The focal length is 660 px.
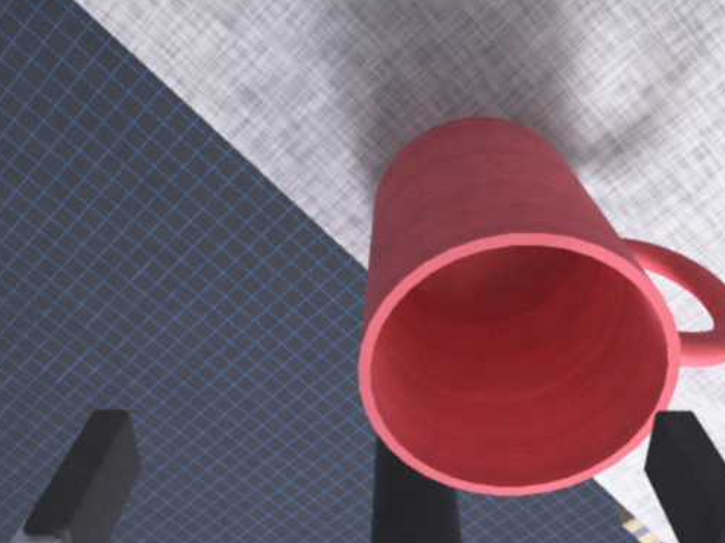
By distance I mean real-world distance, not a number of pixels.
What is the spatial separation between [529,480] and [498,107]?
0.132 meters

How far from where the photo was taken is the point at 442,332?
0.255 metres

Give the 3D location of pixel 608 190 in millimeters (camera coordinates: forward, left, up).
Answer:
(257, -96, 32)

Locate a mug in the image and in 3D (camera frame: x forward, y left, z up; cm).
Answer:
(518, 320), at (25.9, -6.1, -1.9)

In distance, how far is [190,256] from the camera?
4.401ft

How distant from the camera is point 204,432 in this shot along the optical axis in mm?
1553

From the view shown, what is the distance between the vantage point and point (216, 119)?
0.828ft

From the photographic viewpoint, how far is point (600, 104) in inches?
9.53

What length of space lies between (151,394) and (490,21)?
1427mm

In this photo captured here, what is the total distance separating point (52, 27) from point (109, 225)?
37.9cm

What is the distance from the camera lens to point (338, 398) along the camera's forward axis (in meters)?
1.488

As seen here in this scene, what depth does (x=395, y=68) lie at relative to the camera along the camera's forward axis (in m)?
0.240

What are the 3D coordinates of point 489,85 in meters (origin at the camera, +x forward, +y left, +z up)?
(0.241, -0.047, 0.068)

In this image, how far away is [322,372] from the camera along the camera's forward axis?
1.457 metres
